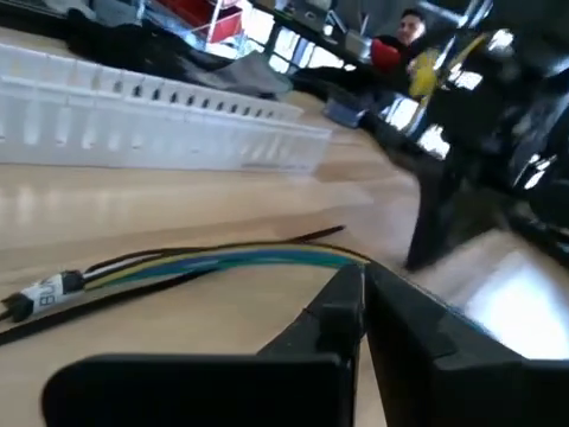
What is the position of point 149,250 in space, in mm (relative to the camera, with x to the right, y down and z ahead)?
(-72, 20, 212)

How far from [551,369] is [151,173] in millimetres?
271

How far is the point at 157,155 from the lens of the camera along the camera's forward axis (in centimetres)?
27.4

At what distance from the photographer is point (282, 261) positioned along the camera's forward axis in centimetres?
25.3

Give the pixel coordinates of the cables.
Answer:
(206, 263)

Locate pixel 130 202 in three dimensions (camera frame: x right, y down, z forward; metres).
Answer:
(-0.092, -0.007, 0.240)

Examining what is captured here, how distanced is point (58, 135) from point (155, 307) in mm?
119

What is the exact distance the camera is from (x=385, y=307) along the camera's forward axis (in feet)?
0.248

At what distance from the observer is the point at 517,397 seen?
0.033m

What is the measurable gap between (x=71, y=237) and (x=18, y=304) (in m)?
0.050

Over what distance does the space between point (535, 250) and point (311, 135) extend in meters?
0.362

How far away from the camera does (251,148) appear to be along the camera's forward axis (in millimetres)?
322

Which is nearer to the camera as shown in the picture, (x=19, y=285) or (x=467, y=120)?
(x=19, y=285)

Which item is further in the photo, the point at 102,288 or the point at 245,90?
the point at 245,90

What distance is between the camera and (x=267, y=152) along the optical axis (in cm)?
33.6

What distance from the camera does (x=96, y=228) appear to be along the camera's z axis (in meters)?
0.209

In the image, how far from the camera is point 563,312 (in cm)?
35.9

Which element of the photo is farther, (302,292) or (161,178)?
(161,178)
